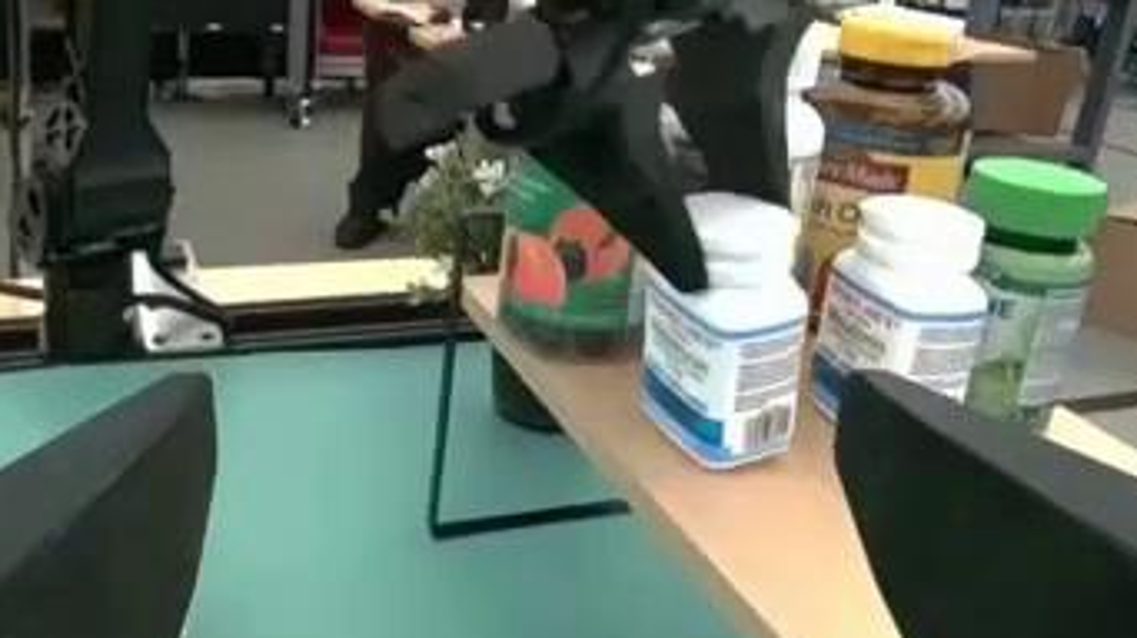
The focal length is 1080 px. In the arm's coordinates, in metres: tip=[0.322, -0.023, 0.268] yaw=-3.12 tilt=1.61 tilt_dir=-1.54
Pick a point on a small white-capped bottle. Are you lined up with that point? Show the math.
Small white-capped bottle: pixel (723, 333)
Going straight down, the gripper lands: below the picture
Error right in the picture ≈ 0.089 m
Error up in the picture ≈ 0.219 m
Picture right, in the arm's axes = (cos(yaw), sin(yaw)) = (cos(-3.12), sin(-3.12)) = (-1.000, -0.022)
Picture up, in the arm's axes = (-sin(yaw), cos(yaw)) = (0.022, -1.000)
Move = error right × picture right + error up × picture up = 0.089 × (-1.000, -0.022) + 0.219 × (0.022, -1.000) = (-0.084, -0.221) m
Target = tip + move = (0.322, -0.023) + (-0.084, -0.221) = (0.238, -0.244) m
Distance to move = √((-0.084)² + (-0.221)²) = 0.236 m
Lined up (within 0.02 m)? 0.236 ≥ 0.02, so no
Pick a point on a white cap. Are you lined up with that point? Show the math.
White cap: pixel (922, 234)
Going straight down, the gripper lands: below the picture
Error right in the picture ≈ 0.159 m
Error up in the picture ≈ 0.245 m
Picture right, in the arm's axes = (cos(yaw), sin(yaw)) = (cos(-3.12), sin(-3.12)) = (-1.000, -0.022)
Picture up, in the arm's axes = (-sin(yaw), cos(yaw)) = (0.022, -1.000)
Move = error right × picture right + error up × picture up = 0.159 × (-1.000, -0.022) + 0.245 × (0.022, -1.000) = (-0.154, -0.248) m
Target = tip + move = (0.322, -0.023) + (-0.154, -0.248) = (0.168, -0.271) m
Distance to move = √((-0.154)² + (-0.248)²) = 0.292 m
Lined up (within 0.02 m)? 0.292 ≥ 0.02, so no
